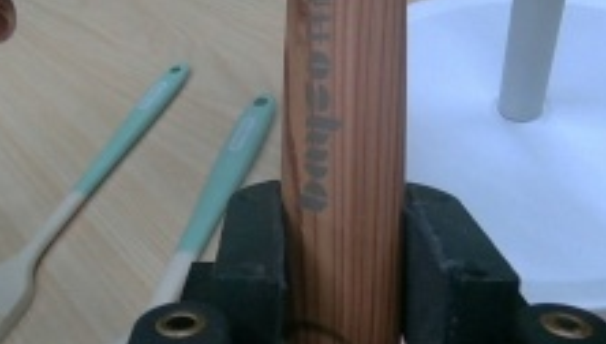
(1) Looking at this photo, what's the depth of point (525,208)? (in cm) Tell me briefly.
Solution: Looks like 22.9 cm.
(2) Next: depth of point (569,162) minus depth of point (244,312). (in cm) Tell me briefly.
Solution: Point (569,162) sits 17.2 cm further back.
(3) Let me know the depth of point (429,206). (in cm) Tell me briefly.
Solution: Close to 8.8 cm.
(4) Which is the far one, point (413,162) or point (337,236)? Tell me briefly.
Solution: Point (413,162), it's more distant.
